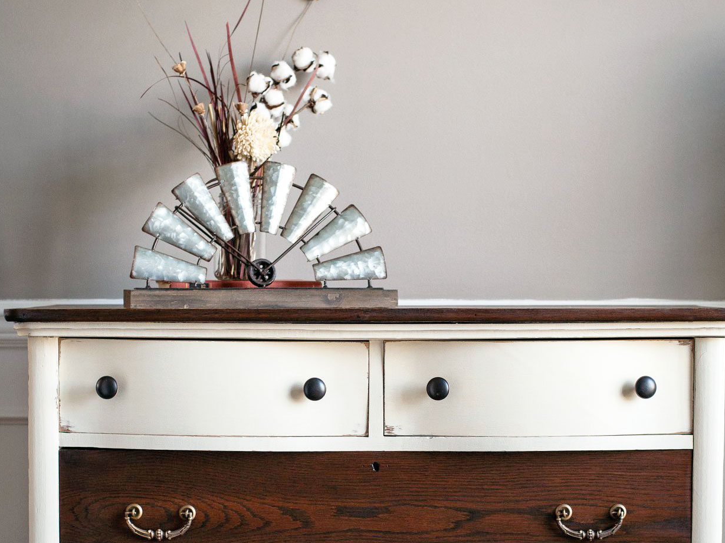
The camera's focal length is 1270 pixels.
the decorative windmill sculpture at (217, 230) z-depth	6.5 feet
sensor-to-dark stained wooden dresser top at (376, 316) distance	5.9 feet
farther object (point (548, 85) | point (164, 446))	Point (548, 85)
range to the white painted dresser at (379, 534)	6.1 feet
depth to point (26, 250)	7.5 feet
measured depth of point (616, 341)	6.0 feet
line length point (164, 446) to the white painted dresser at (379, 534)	1.1 feet
